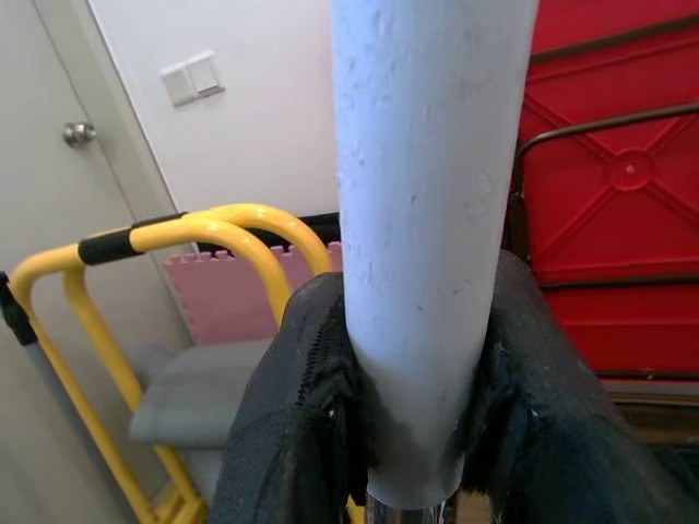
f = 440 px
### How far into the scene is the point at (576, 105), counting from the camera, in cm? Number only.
65.3

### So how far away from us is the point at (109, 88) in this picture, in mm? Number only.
973

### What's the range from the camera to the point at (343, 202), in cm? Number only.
6.0

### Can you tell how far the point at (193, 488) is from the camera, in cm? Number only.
96.1

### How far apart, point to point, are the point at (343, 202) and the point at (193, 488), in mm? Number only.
1090

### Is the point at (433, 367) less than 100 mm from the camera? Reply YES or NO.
YES

